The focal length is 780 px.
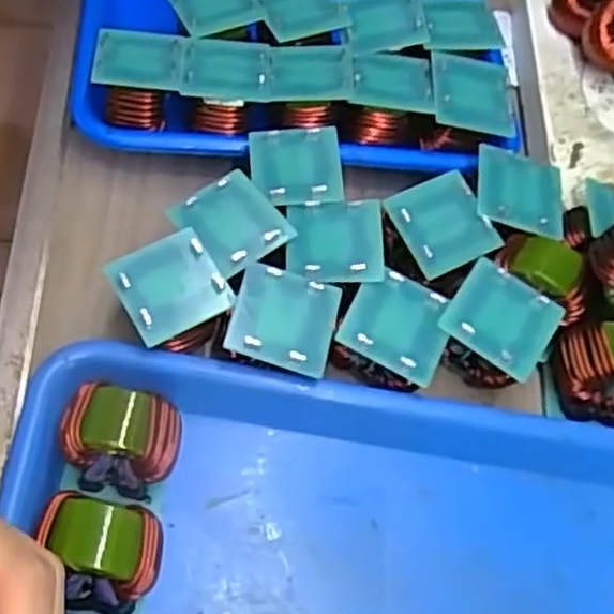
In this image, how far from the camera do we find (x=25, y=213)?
0.403 metres

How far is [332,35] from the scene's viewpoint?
443 mm

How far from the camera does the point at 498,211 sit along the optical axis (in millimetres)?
405

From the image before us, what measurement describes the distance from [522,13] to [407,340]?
0.281 m

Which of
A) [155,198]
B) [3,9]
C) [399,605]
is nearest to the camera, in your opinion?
[399,605]

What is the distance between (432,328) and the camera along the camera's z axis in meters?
0.368

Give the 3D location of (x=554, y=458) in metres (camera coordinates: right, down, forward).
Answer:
(0.109, 0.068, 0.378)

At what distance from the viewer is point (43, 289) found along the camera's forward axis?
1.268 feet

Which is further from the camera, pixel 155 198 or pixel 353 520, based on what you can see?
pixel 155 198

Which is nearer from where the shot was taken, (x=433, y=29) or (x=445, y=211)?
(x=445, y=211)

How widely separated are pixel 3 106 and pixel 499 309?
3.936 feet

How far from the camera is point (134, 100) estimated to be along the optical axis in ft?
1.326

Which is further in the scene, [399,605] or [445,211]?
[445,211]

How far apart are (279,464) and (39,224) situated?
180 millimetres

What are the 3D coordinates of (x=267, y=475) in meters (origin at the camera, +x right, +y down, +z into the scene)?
(-0.019, 0.076, 0.358)

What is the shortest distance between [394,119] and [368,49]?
5.0 centimetres

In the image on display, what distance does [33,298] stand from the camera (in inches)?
14.91

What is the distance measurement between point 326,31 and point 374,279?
163mm

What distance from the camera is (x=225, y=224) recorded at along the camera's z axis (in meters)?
0.371

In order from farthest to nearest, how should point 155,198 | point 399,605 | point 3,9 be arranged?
point 3,9, point 155,198, point 399,605

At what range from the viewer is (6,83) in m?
1.363

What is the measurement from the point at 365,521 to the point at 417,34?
0.874ft

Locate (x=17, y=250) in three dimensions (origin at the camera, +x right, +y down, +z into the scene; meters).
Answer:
(-0.153, -0.030, 0.393)
